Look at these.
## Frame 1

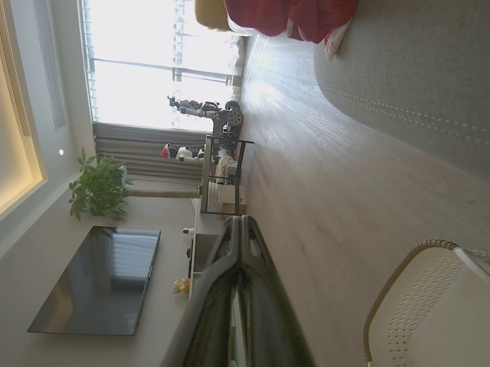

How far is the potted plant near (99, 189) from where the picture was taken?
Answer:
About 342cm.
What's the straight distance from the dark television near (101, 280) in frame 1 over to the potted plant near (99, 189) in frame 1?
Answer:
About 157cm.
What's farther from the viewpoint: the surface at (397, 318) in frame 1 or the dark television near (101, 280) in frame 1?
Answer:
The dark television near (101, 280) in frame 1.
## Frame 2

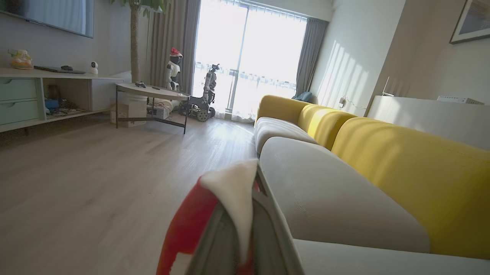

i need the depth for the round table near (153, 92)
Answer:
About 204cm.
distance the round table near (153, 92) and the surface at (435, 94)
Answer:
About 258cm.
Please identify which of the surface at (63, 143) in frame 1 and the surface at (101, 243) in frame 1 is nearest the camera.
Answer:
The surface at (101, 243) in frame 1.
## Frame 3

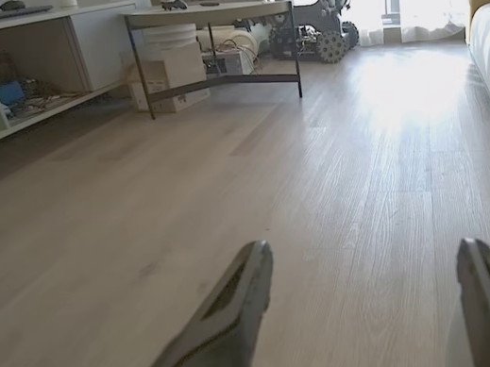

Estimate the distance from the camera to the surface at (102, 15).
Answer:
About 231cm.
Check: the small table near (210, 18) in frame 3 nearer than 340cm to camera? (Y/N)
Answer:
Y.
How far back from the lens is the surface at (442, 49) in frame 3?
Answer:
About 312cm.
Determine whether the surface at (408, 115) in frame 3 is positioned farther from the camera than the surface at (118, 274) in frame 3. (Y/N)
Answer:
Y.
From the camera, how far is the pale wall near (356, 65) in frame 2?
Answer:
About 225cm.
